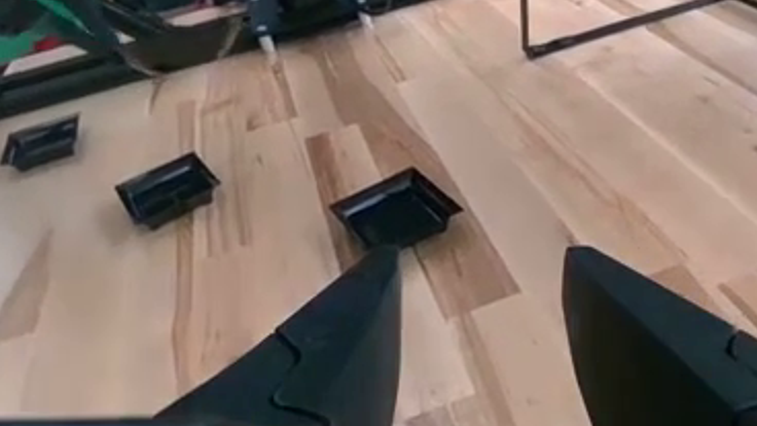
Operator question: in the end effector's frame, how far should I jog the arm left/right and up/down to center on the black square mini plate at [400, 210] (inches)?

1.1 in left and 4.7 in down

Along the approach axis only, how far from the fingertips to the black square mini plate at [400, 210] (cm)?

27.6 cm

